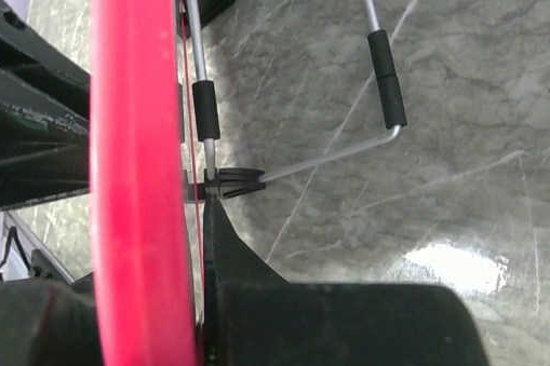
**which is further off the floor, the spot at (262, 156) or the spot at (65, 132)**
spot at (65, 132)

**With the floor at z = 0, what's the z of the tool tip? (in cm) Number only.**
13.1

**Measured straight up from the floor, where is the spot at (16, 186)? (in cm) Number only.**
17.3

